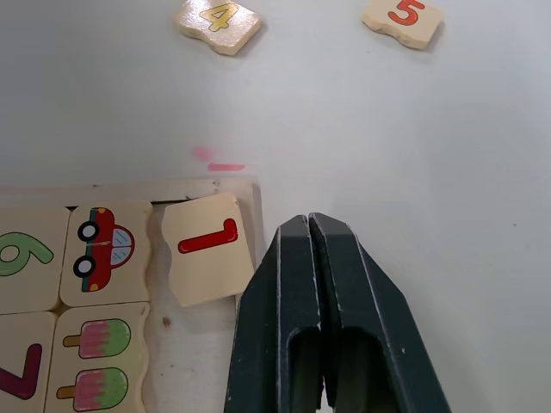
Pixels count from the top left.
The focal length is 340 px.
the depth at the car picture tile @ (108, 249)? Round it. Around 0.12 m.
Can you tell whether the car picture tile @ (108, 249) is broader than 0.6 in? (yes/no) Yes.
